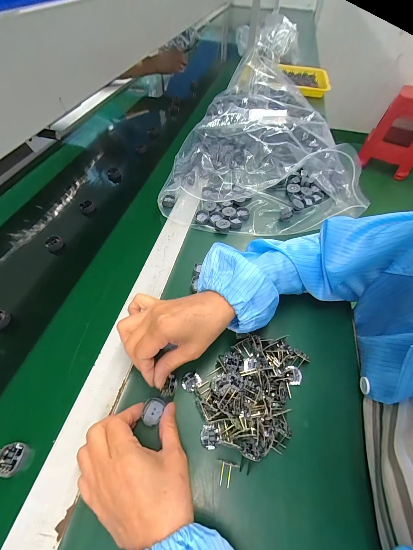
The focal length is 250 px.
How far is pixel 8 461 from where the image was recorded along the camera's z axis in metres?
0.261

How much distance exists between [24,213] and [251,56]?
0.774 meters

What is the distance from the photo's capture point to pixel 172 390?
0.922 ft

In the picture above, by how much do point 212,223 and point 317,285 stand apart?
8.95 inches

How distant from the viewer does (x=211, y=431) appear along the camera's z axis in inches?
11.19

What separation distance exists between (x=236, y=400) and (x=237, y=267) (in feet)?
0.508

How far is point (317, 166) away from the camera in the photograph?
547 millimetres

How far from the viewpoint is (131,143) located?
1.100 m

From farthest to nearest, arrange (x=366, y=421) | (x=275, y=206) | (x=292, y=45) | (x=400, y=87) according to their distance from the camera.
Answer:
(x=400, y=87) > (x=292, y=45) > (x=275, y=206) > (x=366, y=421)

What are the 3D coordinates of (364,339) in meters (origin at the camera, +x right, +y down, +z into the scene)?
(0.216, 0.088, 0.339)

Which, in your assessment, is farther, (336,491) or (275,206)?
(275,206)

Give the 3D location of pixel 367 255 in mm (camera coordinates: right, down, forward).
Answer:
(196, -23, 302)

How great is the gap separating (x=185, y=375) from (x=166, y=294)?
208 mm

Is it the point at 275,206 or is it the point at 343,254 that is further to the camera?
the point at 275,206

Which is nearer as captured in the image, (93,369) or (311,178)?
(93,369)

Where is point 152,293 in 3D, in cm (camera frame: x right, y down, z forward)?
(-8.6, 2.9, 39.3)

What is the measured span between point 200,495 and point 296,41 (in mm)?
1483

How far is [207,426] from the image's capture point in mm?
285

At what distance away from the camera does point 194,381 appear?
1.040 feet

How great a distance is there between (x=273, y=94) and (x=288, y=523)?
0.864 m

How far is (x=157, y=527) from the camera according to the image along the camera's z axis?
0.637 ft

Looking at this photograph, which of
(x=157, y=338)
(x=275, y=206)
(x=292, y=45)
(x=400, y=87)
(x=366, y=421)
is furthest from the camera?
(x=400, y=87)

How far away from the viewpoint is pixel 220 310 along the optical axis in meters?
0.273
